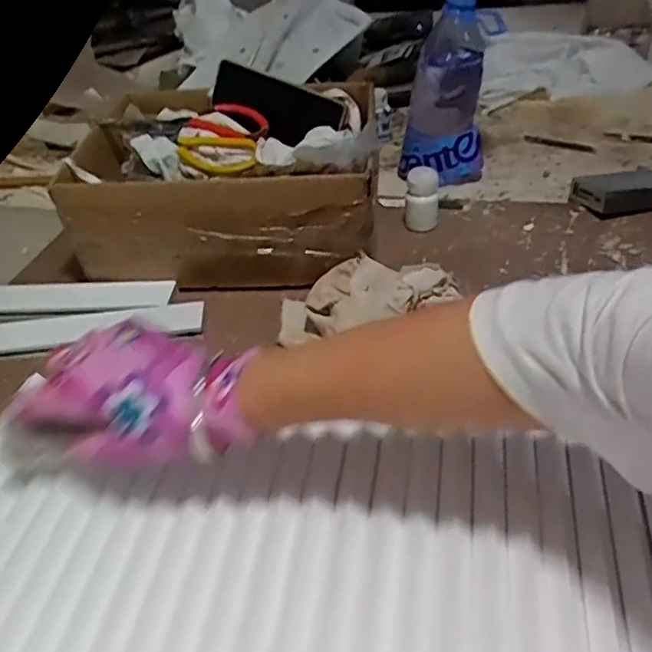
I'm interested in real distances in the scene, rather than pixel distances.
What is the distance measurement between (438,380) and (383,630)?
143 mm

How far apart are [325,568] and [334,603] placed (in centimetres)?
2.2

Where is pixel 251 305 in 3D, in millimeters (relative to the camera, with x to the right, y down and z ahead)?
(-77, -21, 617)

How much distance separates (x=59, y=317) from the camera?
0.619m

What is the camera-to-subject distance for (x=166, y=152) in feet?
2.234

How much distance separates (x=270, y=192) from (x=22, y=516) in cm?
33.2

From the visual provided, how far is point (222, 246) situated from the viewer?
23.62 inches

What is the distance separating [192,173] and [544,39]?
620 mm

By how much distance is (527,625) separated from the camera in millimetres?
329

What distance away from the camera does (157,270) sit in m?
0.630

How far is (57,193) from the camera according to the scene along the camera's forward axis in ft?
1.921

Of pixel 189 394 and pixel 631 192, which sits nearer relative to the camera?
pixel 189 394

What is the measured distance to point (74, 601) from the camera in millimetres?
370

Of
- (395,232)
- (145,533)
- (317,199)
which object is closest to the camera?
(145,533)

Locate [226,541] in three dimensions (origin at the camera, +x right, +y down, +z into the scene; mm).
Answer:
(-63, 137, 379)

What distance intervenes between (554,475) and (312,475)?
0.534 ft

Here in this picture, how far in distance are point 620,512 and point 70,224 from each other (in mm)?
546

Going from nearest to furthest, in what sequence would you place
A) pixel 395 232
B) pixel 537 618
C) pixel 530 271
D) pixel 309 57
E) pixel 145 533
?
pixel 537 618, pixel 145 533, pixel 530 271, pixel 395 232, pixel 309 57

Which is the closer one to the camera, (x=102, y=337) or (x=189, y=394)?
(x=189, y=394)

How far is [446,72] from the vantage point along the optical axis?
2.377ft

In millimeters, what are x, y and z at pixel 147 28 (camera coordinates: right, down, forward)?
(-376, -626, 1251)

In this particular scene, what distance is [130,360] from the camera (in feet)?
1.251

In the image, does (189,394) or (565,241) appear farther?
(565,241)
